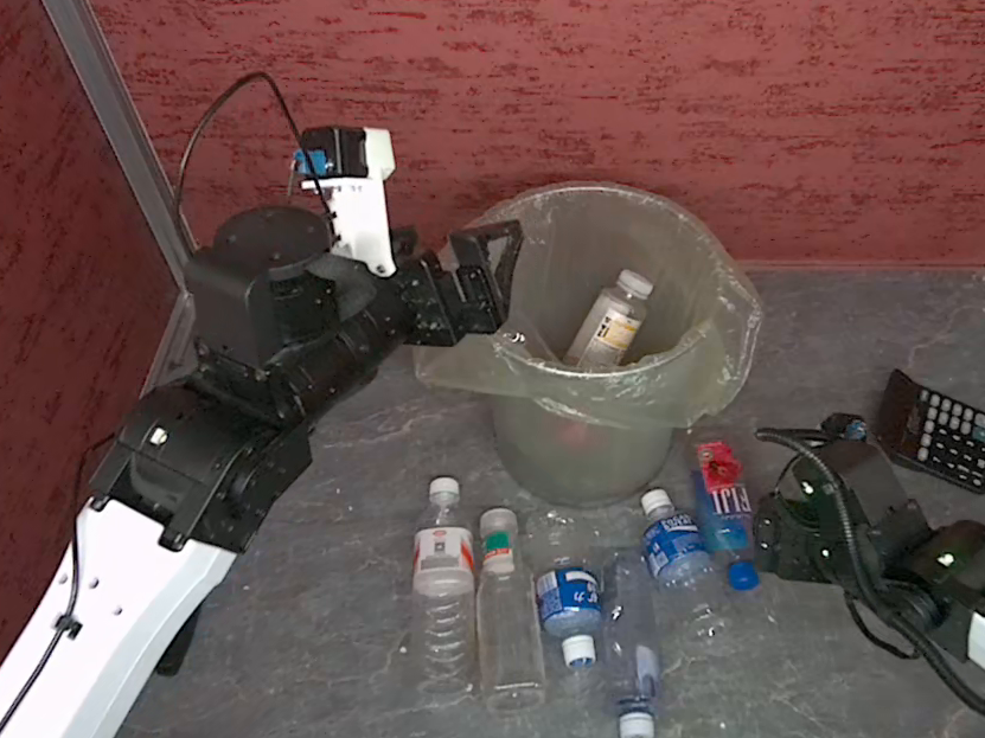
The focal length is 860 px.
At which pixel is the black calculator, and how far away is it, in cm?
(918, 428), 104.1 cm
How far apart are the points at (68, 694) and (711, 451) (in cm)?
70.4
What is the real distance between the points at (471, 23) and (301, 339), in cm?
63.3
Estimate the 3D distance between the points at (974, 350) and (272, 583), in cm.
93.7
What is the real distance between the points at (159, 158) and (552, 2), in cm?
57.3
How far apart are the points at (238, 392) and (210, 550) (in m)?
0.083
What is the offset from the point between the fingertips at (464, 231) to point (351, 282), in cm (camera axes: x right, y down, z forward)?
-5.8, 4.5, -9.9
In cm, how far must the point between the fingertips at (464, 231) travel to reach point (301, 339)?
20.2
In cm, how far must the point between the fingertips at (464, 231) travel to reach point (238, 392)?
22.3
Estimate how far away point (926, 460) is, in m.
1.010
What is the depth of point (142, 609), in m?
0.407
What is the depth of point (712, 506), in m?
0.933
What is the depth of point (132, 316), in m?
1.139
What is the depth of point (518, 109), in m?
1.060
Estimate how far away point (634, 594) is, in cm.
90.2
